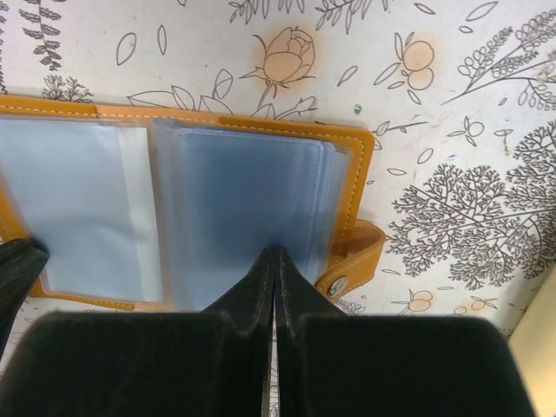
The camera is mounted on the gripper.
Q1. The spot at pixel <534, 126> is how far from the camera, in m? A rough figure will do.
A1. 0.13m.

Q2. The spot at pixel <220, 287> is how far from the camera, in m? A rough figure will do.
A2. 0.16m.

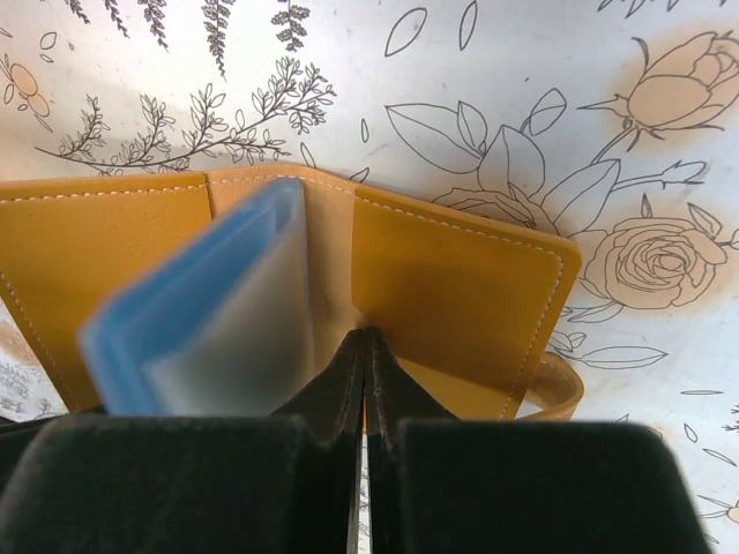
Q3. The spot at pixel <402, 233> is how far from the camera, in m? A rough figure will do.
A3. 0.12m.

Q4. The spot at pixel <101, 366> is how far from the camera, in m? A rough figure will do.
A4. 0.08m.

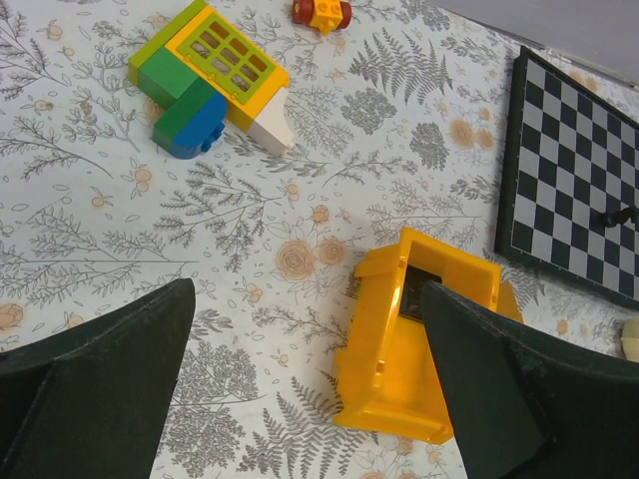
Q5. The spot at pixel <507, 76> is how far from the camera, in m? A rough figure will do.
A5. 0.56m.

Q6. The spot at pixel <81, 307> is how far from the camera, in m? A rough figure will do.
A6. 0.30m.

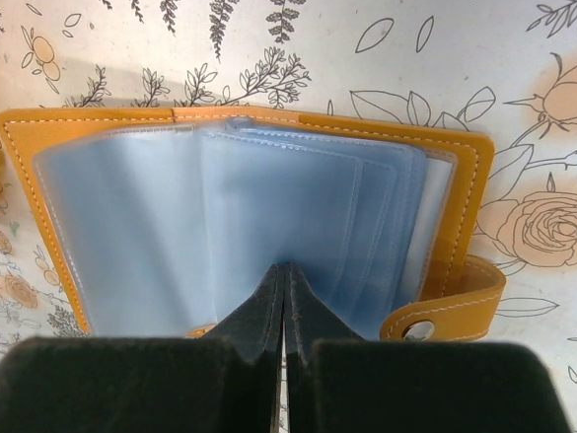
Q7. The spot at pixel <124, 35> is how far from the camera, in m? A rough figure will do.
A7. 0.14m.

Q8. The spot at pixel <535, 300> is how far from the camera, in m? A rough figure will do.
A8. 0.13m.

